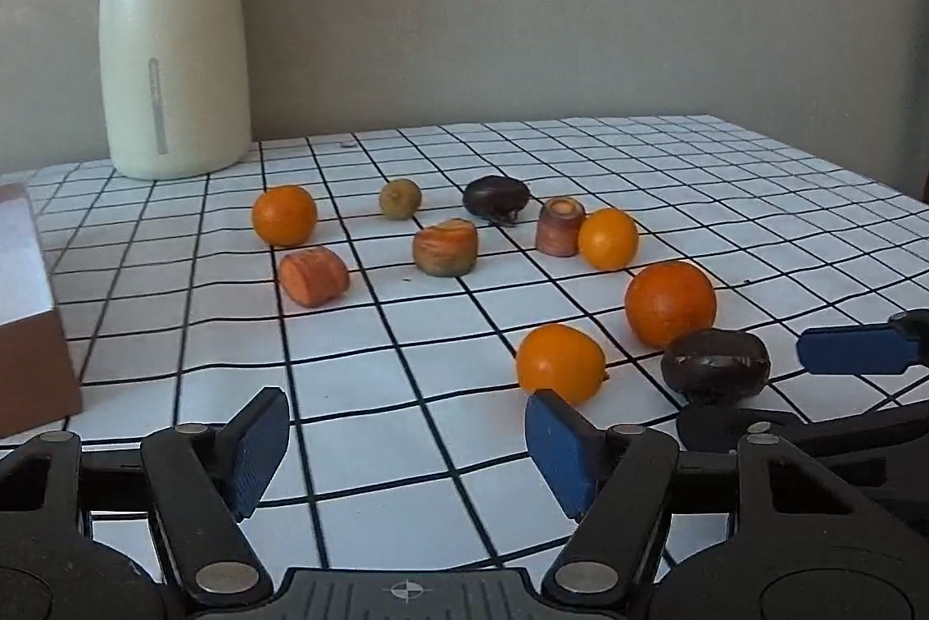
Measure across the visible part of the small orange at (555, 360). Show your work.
Real size ≈ 3.4 cm
Opposite edges: (517, 350), (603, 374)
Size in pixels = √((603 - 517)² + (374 - 350)²) = 89 px
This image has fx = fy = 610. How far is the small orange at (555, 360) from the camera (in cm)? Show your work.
Distance = focal length · real size / size in pixels = 610 · 3.4 / 89 = 23.3 cm
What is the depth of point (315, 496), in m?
0.188
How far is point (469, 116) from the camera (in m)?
0.687
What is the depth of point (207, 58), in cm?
47.9
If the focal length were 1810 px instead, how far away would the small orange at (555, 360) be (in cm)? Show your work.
Distance = focal length · real size / size in pixels = 1810 · 3.4 / 89 = 69.1 cm
